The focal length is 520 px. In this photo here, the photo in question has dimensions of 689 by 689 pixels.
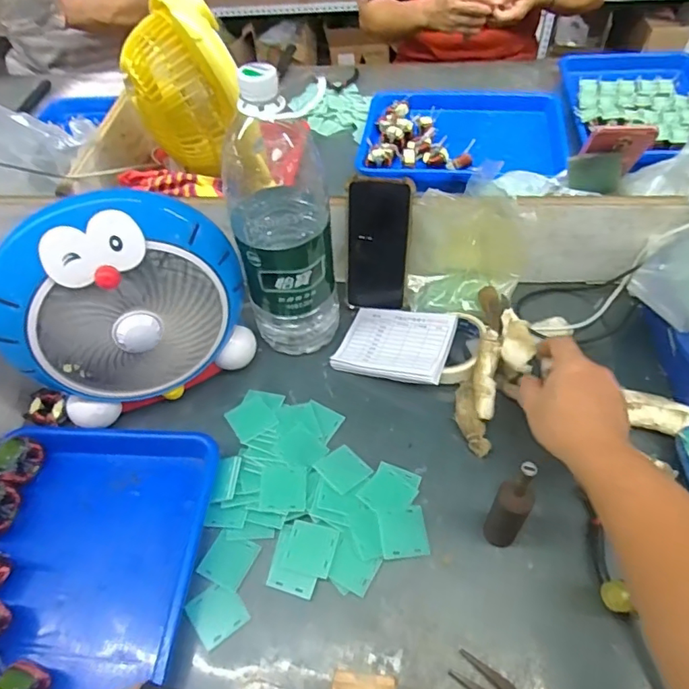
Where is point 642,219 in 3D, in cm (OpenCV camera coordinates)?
(34.6, -14.5, 60.7)

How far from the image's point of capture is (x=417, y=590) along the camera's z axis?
0.473 metres

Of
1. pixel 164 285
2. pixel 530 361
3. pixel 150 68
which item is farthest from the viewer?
pixel 150 68

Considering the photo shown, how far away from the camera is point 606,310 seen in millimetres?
671

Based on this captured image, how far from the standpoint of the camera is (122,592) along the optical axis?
0.493m

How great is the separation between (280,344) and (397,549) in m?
0.293

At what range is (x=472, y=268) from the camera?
0.657 meters

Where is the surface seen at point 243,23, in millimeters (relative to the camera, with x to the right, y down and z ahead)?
(-457, -1443, 2359)

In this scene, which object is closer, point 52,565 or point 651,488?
point 651,488

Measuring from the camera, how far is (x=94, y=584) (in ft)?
1.631

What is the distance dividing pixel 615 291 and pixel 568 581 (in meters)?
0.368

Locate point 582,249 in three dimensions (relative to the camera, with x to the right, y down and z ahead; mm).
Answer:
(299, -119, 659)

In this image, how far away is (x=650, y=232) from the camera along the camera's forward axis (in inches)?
24.21

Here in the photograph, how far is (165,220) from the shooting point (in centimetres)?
49.7

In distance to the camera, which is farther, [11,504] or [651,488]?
[11,504]

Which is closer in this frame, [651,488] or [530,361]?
[651,488]

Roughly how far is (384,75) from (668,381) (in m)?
0.868

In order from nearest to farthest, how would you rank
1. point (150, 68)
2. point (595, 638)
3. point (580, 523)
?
point (595, 638), point (580, 523), point (150, 68)

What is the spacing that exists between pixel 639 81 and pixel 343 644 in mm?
986

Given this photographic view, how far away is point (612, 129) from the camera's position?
660mm

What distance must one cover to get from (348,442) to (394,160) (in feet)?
1.683

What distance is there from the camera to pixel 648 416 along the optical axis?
21.50 inches

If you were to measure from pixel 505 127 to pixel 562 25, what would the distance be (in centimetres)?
161.3
